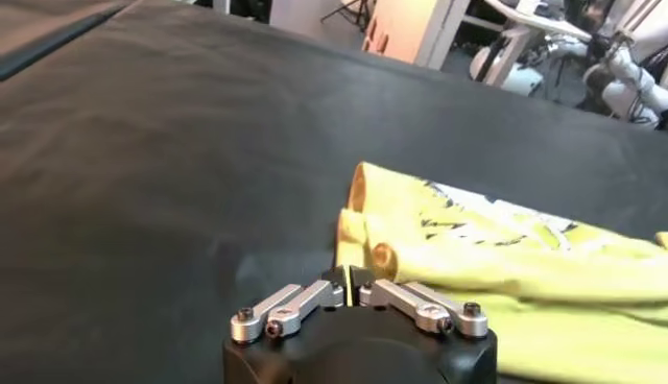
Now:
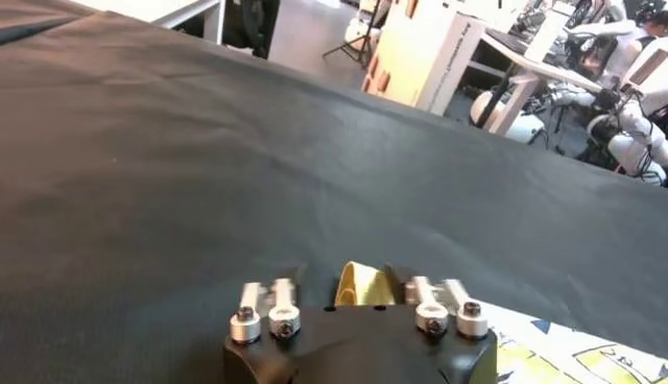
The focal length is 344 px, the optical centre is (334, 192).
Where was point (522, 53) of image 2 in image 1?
[514, 6]
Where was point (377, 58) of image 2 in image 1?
[375, 21]
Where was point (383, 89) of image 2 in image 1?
[382, 50]
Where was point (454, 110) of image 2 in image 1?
[452, 67]
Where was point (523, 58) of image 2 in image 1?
[514, 12]
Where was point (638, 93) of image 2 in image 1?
[628, 40]
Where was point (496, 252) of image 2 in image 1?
[467, 165]
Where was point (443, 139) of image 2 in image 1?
[431, 87]
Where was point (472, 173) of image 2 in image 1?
[453, 113]
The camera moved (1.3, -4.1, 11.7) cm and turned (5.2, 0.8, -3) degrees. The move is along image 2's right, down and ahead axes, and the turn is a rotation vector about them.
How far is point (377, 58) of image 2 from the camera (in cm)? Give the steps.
Match in image 1: (375, 21)
Lens distortion: small
With the camera's turn undone = (375, 21) rotated by (-5.2, -0.8, 3) degrees = (376, 61)
Parallax in y = 61 - 58 = 3 px, too small to triangulate
Estimated depth ≈ 166.2 cm
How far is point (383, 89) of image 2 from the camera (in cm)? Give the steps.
Match in image 1: (382, 50)
Lens distortion: small
With the camera's turn undone = (382, 50) rotated by (-5.2, -0.8, 3) degrees = (382, 88)
Parallax in x = 382 - 383 = -1 px, too small to triangulate
Estimated depth ≈ 152.0 cm
